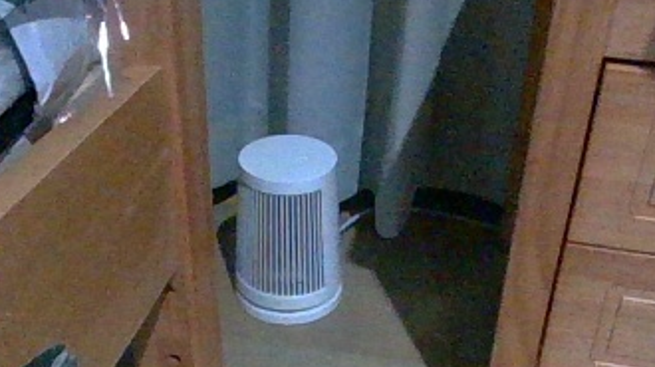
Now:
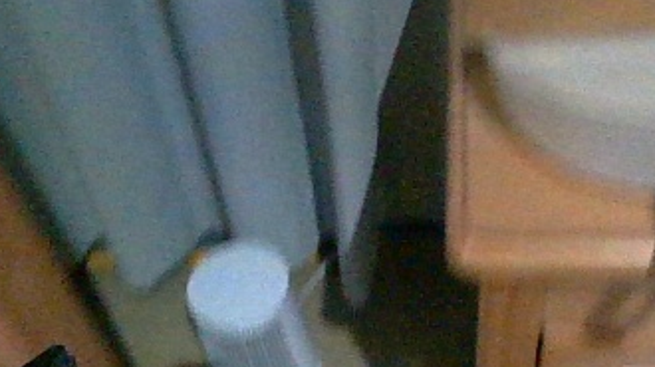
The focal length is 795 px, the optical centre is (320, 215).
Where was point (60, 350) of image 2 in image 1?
on the gripper
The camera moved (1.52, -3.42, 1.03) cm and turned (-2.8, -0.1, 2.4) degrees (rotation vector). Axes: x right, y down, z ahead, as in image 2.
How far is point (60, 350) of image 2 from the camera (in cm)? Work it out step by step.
Match in image 1: it moves with the camera, so can't triangulate
Estimated depth ≈ 9.6 cm
